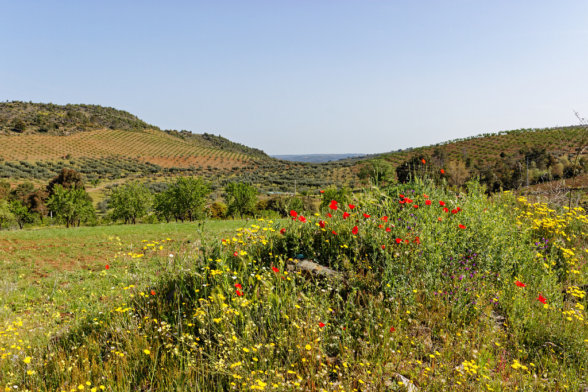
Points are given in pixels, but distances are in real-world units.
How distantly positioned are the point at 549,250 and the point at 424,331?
342cm

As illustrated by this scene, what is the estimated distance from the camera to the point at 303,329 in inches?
102

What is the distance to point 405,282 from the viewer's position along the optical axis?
3.04 meters

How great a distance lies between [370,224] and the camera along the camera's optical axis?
12.6 ft

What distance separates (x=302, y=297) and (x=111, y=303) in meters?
2.23

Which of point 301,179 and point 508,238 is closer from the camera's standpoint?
point 508,238

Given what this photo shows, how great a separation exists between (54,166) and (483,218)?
260 ft

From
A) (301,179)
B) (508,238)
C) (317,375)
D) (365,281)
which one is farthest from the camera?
(301,179)

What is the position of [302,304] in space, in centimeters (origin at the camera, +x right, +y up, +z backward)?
(8, -100, -293)

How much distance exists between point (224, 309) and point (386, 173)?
3.96 m

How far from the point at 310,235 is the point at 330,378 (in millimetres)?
1809

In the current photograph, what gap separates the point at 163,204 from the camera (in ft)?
99.7

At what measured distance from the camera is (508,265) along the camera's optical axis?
3.89m

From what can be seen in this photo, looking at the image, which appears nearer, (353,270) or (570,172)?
(353,270)

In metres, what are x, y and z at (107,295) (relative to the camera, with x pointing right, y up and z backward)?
(-2.66, -1.42, -4.53)

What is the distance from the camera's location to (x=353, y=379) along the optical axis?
2.28m

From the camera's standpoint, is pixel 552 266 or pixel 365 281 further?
pixel 552 266

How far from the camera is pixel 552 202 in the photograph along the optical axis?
7.29 metres

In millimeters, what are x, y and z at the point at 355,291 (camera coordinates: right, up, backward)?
(557, -873, -2893)

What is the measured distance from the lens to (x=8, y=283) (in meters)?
6.59

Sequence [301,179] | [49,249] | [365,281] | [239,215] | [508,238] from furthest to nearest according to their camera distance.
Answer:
[301,179] → [239,215] → [49,249] → [508,238] → [365,281]

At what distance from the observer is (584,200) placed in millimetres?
7852

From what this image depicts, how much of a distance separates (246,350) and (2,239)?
1483 cm
